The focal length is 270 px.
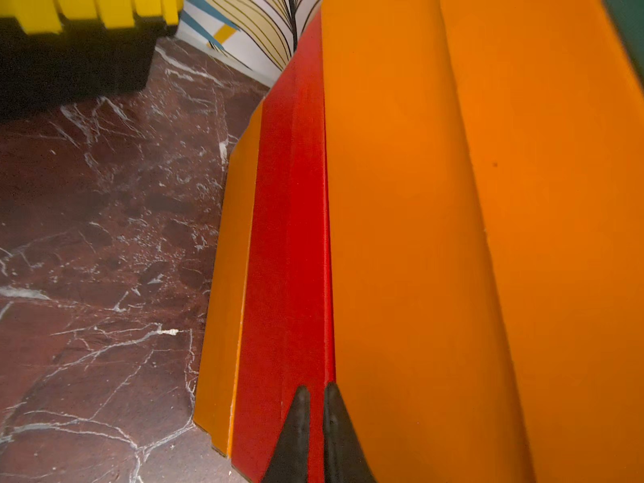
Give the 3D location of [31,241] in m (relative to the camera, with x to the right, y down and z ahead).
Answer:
(-0.274, 0.000, 0.249)

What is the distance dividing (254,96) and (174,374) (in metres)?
0.42

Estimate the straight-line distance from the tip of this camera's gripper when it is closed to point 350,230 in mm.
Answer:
72

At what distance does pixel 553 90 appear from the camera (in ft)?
0.24

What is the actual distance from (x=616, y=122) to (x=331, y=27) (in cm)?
19.0

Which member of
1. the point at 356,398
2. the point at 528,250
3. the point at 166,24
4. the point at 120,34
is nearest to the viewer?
the point at 528,250

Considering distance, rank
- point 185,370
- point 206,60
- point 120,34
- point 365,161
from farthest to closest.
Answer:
point 206,60, point 185,370, point 120,34, point 365,161

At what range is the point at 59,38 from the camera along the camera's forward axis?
199 millimetres

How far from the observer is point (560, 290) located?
0.212 ft

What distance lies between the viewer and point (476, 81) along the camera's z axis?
0.09m

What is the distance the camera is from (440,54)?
10.5 cm

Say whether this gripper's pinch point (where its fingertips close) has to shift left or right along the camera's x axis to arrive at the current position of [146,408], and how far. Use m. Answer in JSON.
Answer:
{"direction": "left", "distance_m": 0.176}

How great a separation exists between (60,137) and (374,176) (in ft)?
1.15

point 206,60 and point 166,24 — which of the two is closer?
point 166,24

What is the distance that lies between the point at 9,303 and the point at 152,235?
126 mm

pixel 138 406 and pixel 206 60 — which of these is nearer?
pixel 138 406

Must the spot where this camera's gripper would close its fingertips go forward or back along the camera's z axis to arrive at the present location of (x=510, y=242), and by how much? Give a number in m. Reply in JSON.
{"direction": "back", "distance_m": 0.020}

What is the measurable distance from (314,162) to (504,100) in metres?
0.11

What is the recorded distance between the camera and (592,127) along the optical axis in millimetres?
65

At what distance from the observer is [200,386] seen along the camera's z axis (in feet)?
0.95

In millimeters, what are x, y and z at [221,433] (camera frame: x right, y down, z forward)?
(-81, 145, 217)

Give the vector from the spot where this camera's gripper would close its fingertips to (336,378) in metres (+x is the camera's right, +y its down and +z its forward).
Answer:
(0.009, 0.009, 0.029)

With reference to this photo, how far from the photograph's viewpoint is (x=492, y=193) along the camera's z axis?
0.08 metres

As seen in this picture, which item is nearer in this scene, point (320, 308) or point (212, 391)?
point (320, 308)

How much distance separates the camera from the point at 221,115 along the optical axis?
418 millimetres

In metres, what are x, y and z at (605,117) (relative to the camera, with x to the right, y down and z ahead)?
(0.065, -0.027, 0.063)

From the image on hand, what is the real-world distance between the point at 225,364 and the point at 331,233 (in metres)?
0.17
